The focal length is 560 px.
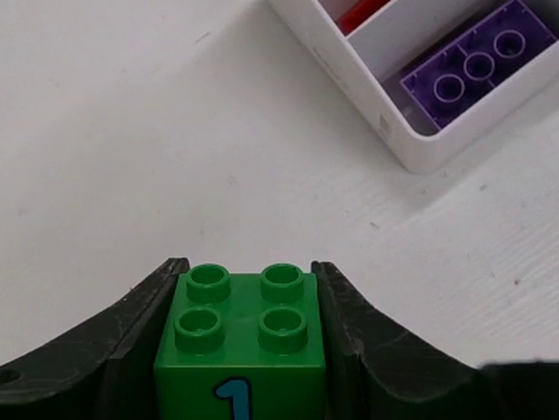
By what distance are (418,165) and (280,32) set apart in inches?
4.45

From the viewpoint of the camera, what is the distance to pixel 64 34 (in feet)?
1.126

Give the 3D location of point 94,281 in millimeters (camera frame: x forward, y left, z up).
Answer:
(313, 105, -40)

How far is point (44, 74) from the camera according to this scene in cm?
34.2

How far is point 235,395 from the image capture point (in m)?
0.101

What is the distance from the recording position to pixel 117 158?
0.322 m

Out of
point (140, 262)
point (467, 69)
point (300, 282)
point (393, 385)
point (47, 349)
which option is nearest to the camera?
point (393, 385)

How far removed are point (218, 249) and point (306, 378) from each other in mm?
205

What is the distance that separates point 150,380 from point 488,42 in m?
0.216

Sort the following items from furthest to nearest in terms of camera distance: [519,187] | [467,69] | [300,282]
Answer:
[519,187], [467,69], [300,282]

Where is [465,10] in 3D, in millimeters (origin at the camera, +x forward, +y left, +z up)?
(256, -85, 91)

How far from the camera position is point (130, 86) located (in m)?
0.328

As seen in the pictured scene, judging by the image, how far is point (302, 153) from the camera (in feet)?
0.984

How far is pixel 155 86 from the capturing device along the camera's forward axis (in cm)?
32.5

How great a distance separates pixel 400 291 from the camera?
0.278 meters

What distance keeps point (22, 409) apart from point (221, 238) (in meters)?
0.252

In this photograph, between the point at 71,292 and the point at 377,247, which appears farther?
the point at 71,292

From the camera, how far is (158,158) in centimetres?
31.7

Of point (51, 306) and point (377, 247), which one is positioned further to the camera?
point (51, 306)

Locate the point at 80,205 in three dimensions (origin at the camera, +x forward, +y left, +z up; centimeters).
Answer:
(32.2, 11.6, 0.3)

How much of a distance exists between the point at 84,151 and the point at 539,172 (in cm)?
25.0

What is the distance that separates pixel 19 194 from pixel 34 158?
2.3 cm

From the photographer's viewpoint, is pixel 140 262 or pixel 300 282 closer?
pixel 300 282
